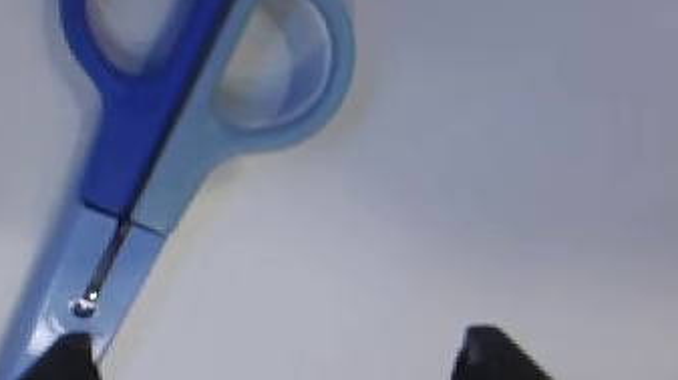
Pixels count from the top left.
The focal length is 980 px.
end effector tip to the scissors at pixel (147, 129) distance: 6.7 cm
